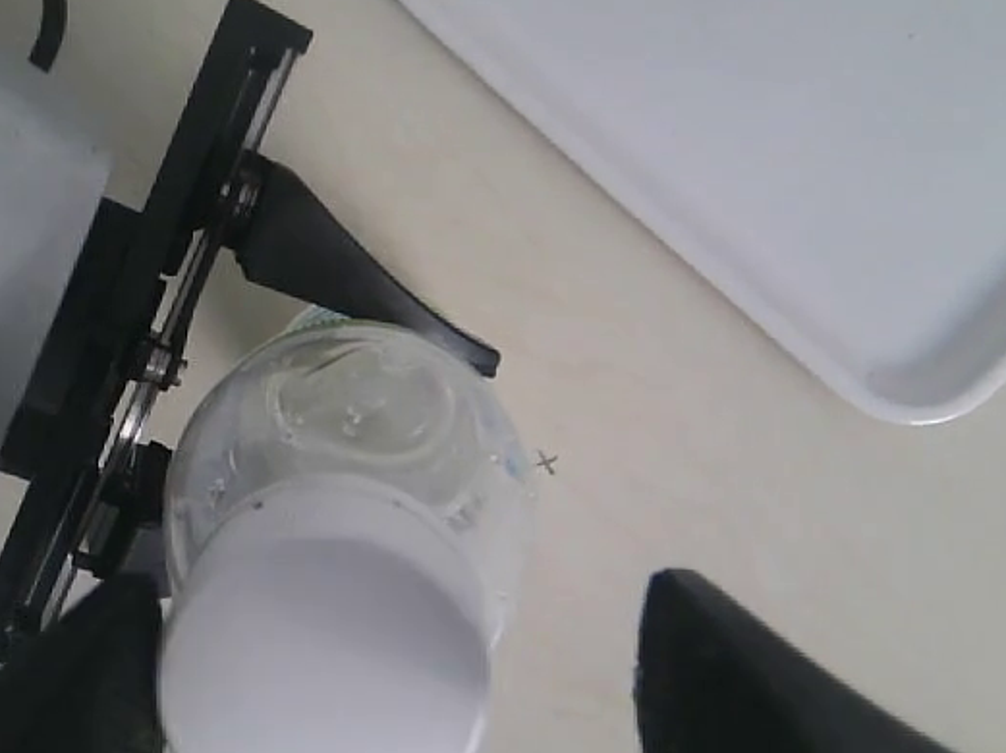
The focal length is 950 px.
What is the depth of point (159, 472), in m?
0.239
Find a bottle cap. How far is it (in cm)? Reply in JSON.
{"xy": [323, 694], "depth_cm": 11.1}
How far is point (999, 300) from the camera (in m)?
0.316
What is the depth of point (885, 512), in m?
0.319
